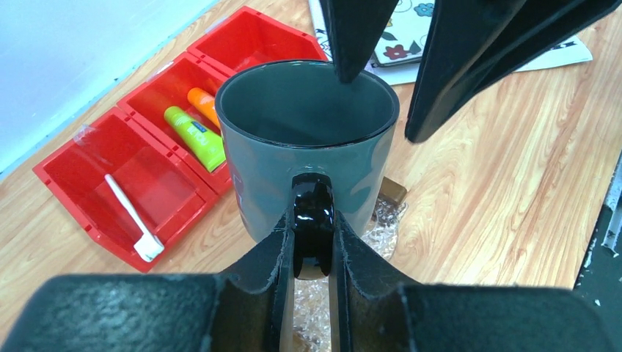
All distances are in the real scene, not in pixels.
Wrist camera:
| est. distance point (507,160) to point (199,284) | 18.2 inches. |
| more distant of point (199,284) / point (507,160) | Point (507,160). |
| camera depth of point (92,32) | 19.7 inches. |
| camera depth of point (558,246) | 14.1 inches. |
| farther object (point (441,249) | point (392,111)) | Point (441,249). |
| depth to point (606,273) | 13.3 inches. |
